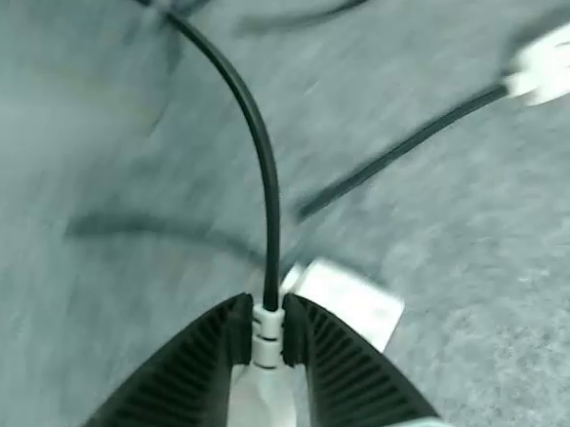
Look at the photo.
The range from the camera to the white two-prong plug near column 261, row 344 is 11.7 cm.
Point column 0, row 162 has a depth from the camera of 23.7 cm.
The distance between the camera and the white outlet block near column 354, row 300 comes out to 20.2 cm.
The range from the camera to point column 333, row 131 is 22.8 cm.
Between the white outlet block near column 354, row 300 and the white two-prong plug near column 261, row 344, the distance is 9.4 cm.
